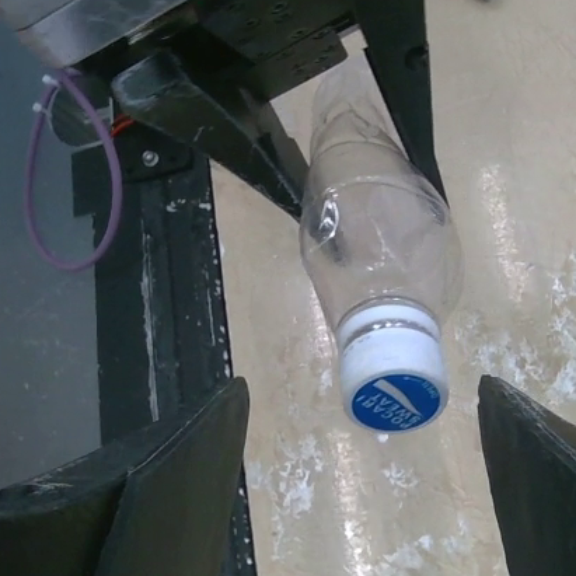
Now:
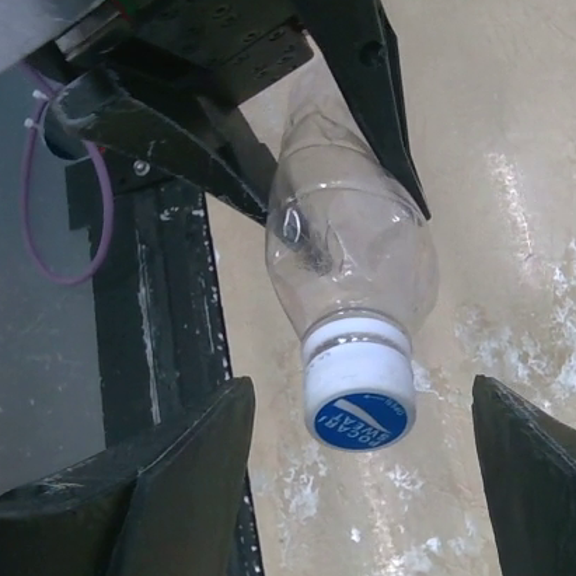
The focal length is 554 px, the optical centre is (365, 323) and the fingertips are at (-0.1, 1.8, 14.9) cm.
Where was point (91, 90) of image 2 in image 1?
[154, 73]
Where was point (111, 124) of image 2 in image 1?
[167, 107]
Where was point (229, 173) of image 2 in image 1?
[267, 163]
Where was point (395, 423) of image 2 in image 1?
[428, 406]
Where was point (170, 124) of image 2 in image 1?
[220, 111]
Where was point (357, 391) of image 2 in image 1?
[398, 372]
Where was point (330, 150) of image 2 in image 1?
[365, 147]
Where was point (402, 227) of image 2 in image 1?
[434, 223]
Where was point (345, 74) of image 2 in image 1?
[387, 76]
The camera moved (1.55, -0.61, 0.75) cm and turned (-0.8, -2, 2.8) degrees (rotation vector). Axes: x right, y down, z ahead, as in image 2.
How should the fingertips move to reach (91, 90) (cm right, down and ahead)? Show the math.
Same point in image 1: (154, 73)
Lens distortion: small
Without the rotation = (154, 73) rotated by (0.8, 2, -2.8) degrees = (163, 77)
Shift in x = 163 - 91 = 72 px
Pixels from centre = 163 - 365 = -202 px
Depth = (focal length * move right - pixels from centre * move ahead) / shift = (554 * 1.55 - (-202) * 0.75) / 72 = (858.7 - (-151.5)) / 72 = 1010.2 / 72 = 14.0 cm
Right of the camera = (x - centre x) * depth / focal length = (91 - 365) * 14.0 / 554 = -6.9 cm
Down from the camera = (y - centre y) * depth / focal length = (90 - 323) * 14.0 / 554 = -5.9 cm
From the fingertips = (right, down, depth) - fingertips = (-6.9, -5.9, 14.0) - (-0.1, 1.8, 14.9) = (-6.8, -7.7, -0.9) cm
Between the fingers? no
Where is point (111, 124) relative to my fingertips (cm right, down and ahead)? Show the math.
Same point in image 1: (167, 107)
Lens distortion: small
Without the rotation = (167, 107) rotated by (0.8, 2, -2.8) degrees = (177, 110)
Shift in x = 177 - 111 = 66 px
Pixels from centre = 177 - 365 = -188 px
Depth = (focal length * move right - pixels from centre * move ahead) / shift = (554 * 1.55 - (-188) * 0.75) / 66 = (858.7 - (-141)) / 66 = 999.7 / 66 = 15.1 cm
Right of the camera ≈ -7.1 cm
Down from the camera ≈ -5.6 cm
From the fingertips = (right, down, depth) - fingertips = (-7.1, -5.6, 15.1) - (-0.1, 1.8, 14.9) = (-7.0, -7.4, 0.2) cm
Between the fingers? no
